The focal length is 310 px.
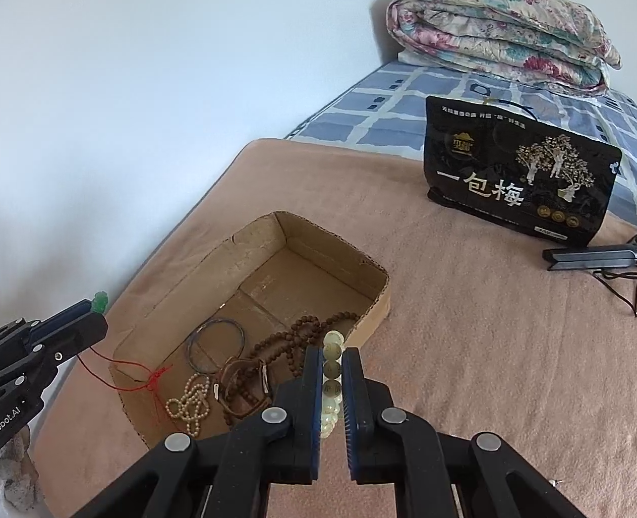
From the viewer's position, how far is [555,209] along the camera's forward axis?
27.4cm

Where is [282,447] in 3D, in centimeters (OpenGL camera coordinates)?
(-1.0, -4.8, -6.8)

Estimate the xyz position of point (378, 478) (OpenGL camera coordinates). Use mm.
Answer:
(15, -55, -62)

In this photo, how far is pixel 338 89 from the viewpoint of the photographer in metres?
0.745

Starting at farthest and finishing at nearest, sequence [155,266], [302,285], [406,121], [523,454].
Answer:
[406,121]
[155,266]
[302,285]
[523,454]

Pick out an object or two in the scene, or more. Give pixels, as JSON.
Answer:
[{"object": "pale bead bracelet", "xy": [333, 377]}]

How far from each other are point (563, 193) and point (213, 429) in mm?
443

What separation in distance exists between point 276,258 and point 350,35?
720mm

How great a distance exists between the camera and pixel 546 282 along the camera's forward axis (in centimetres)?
28.5

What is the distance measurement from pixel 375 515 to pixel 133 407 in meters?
0.238

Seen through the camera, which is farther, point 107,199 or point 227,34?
point 227,34

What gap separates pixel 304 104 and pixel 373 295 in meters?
0.537

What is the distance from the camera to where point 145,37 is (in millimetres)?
308

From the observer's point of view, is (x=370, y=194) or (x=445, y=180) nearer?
(x=445, y=180)

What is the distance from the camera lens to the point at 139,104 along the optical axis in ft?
1.163

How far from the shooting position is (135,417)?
0.219m

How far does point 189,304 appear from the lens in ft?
1.043

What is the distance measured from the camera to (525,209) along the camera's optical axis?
303mm
